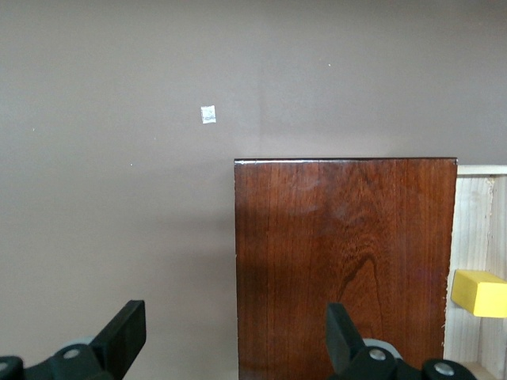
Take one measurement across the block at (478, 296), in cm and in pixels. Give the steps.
Actual size ≈ 6.5 cm
Edge pixels: (478, 316), (480, 271)
Size in the image = √((480 − 478)² + (316 − 271)²) = 45 px
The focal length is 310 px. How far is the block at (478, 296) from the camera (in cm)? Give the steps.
Depth = focal length × actual size ÷ size in the image = 310 × 6.5 ÷ 45 = 44.8 cm
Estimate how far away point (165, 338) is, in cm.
59.6
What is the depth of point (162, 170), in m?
0.555
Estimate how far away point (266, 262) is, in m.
0.361
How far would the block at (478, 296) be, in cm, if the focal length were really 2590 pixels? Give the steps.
Depth = focal length × actual size ÷ size in the image = 2590 × 6.5 ÷ 45 = 374.1 cm
